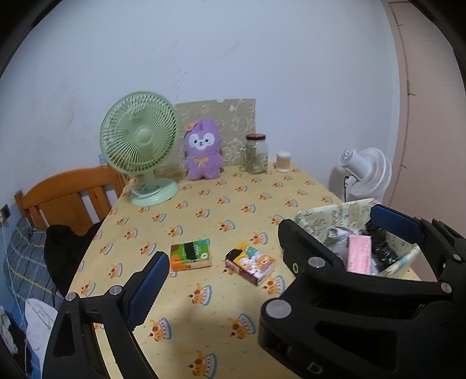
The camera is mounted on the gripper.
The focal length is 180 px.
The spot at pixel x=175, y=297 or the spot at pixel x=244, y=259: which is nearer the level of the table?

spot at pixel x=175, y=297

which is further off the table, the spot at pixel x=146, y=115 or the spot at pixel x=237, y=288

spot at pixel x=146, y=115

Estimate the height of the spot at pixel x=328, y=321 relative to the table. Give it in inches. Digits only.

7.8

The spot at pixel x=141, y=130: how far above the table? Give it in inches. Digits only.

8.9

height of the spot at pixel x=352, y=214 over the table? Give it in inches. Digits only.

3.1

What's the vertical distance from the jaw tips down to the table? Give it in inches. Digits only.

6.1

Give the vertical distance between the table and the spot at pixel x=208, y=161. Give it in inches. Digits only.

2.6

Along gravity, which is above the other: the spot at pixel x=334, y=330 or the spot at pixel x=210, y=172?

spot at pixel x=334, y=330

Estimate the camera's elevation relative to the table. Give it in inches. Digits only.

9.9

